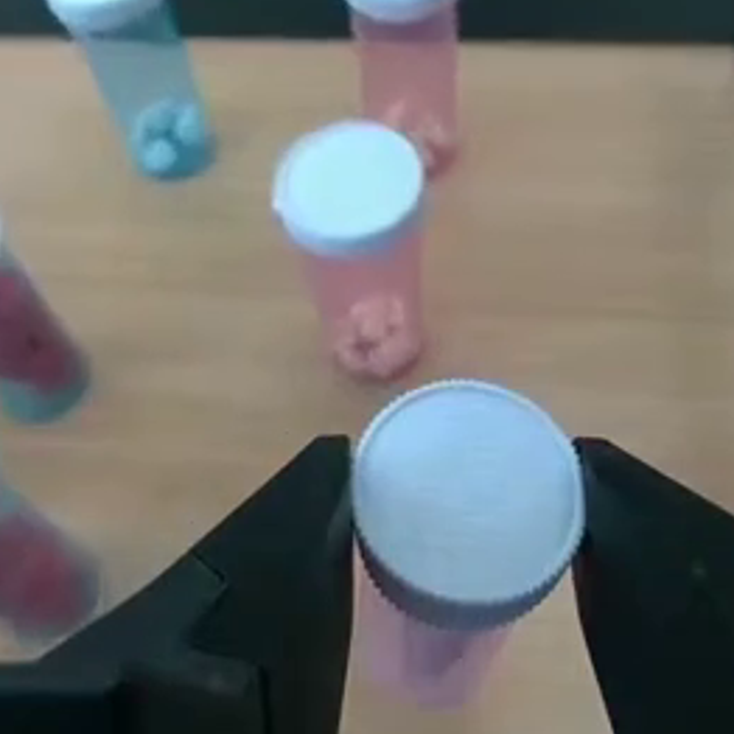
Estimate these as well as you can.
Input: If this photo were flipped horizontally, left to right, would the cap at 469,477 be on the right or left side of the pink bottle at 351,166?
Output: left
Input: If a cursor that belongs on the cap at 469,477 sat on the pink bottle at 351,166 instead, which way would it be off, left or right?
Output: left
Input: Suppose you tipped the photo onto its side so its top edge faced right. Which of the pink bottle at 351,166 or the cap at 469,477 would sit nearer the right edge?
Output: the pink bottle
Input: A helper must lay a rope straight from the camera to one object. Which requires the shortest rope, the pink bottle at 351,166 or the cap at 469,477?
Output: the cap
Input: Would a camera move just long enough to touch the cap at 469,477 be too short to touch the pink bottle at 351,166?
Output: yes
